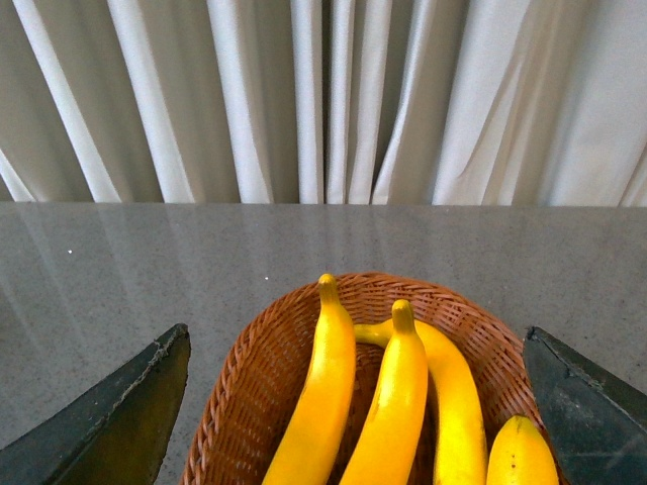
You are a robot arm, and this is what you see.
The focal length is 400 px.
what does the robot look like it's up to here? It seems to be reaching in to pick a banana from the basket, or it has just put one there.
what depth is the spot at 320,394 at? about 10.8 inches
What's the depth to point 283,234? about 23.8 inches
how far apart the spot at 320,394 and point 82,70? about 23.9 inches
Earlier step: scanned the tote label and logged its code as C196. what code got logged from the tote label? The logged tote label code was C196.
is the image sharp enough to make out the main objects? Yes, the main objects are clear and reasonably in focus.
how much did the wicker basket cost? I can't tell the basket's price from a photo.
